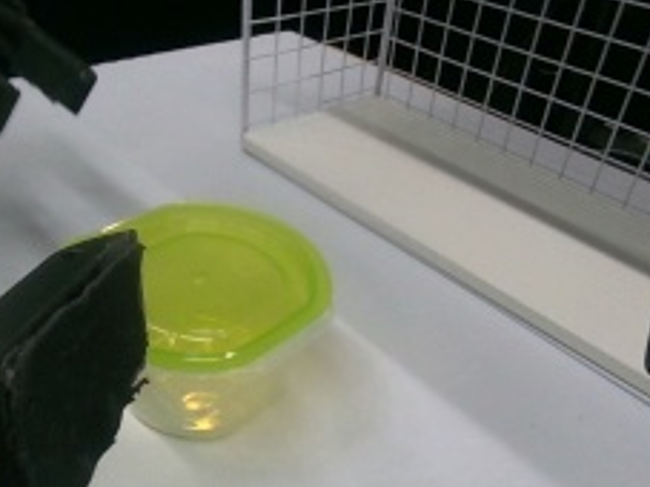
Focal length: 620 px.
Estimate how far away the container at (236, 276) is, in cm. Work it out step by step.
Real span ≈ 10.1 cm
Opposite edges: (209, 204), (243, 422)
Apparent span = √((243 − 209)² + (422 − 204)²) = 221 px
Depth = focal length × real span ÷ apparent span = 620 × 10.1 ÷ 221 = 28.3 cm
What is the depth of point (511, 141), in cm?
51.8
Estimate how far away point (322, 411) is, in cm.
28.3
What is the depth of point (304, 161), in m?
0.452
